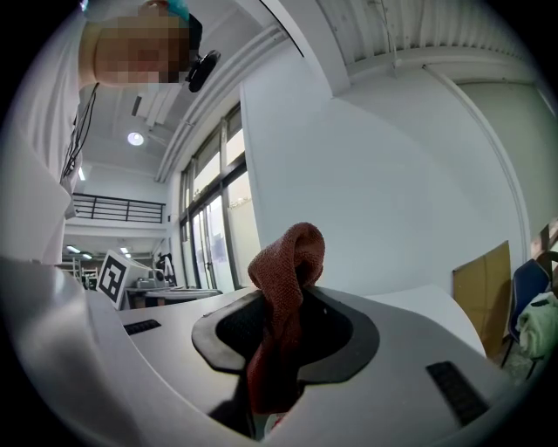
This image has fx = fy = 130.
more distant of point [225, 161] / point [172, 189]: Point [172, 189]
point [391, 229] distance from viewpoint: 0.7 metres
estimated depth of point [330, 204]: 0.9 metres
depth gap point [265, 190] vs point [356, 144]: 0.4 metres
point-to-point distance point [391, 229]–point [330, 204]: 0.4 metres
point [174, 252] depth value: 3.1 metres
